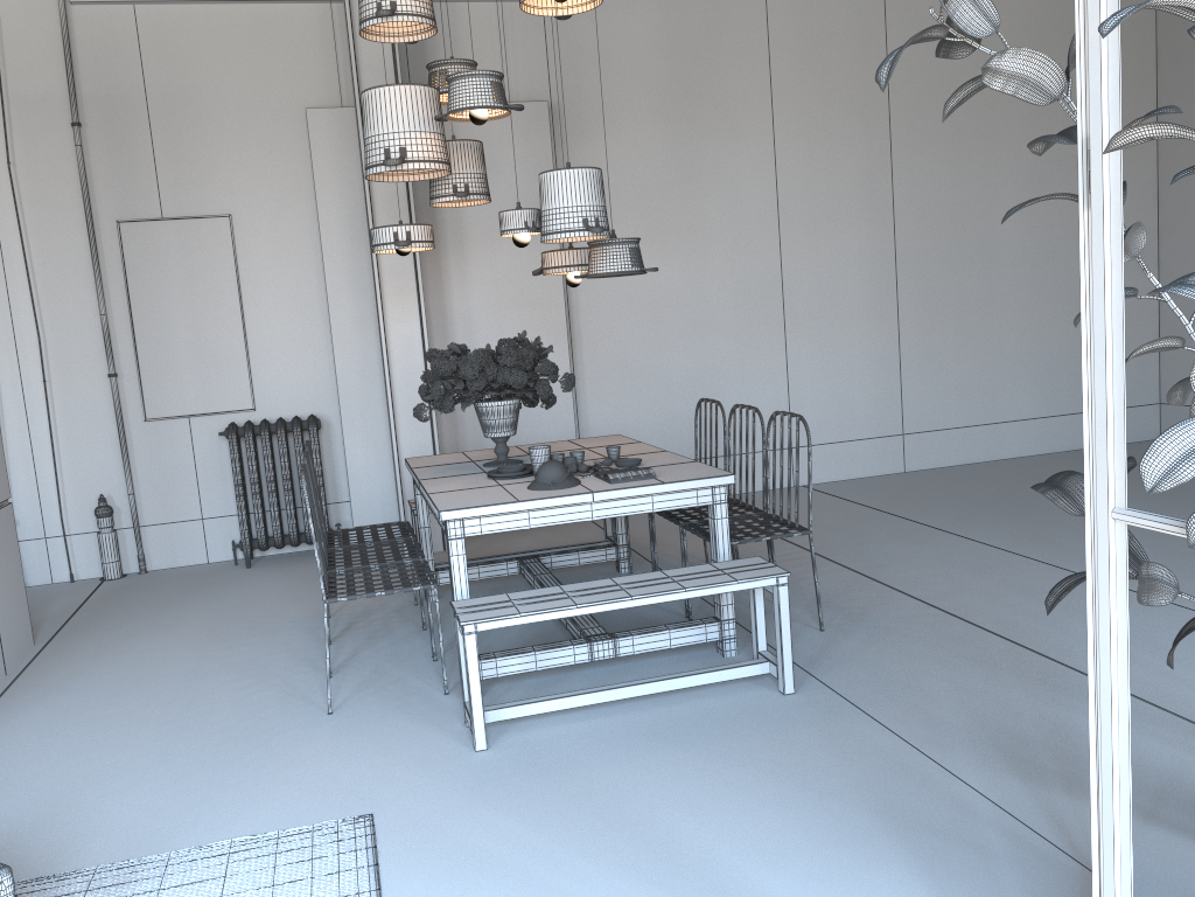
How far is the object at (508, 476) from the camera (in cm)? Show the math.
Opposite edges: (486, 475), (533, 473)
Real size: about 21.4 cm
Size in the image = sqrt((533 - 486)^2 + (475 - 473)^2) = 47 px
Focal length: about 1030 px
Distance from the camera = focal length * real size / size in the image = 1030 * 21.4 / 47 = 469.0 cm
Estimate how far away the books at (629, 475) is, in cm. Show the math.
Opposite edges: (598, 478), (654, 472)
Real size: about 24.4 cm
Size in the image = sqrt((654 - 598)^2 + (478 - 472)^2) = 56 px
Distance from the camera = focal length * real size / size in the image = 1030 * 24.4 / 56 = 448.8 cm
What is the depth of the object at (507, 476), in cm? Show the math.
Opposite edges: (487, 475), (533, 475)
Real size: about 21.3 cm
Size in the image = 533 - 487 = 46 px
Distance from the camera = focal length * real size / size in the image = 1030 * 21.3 / 46 = 476.9 cm
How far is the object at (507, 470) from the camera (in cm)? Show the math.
Opposite edges: (487, 471), (532, 470)
Real size: about 21.1 cm
Size in the image = sqrt((532 - 487)^2 + (471 - 470)^2) = 45 px
Distance from the camera = focal length * real size / size in the image = 1030 * 21.1 / 45 = 483.0 cm
